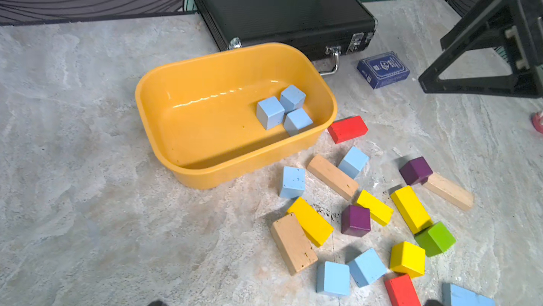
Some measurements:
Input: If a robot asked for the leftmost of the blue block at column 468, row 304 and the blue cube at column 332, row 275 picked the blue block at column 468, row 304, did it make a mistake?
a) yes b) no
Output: a) yes
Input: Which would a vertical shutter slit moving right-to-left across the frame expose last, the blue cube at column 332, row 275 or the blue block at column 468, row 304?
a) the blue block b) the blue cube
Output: b) the blue cube
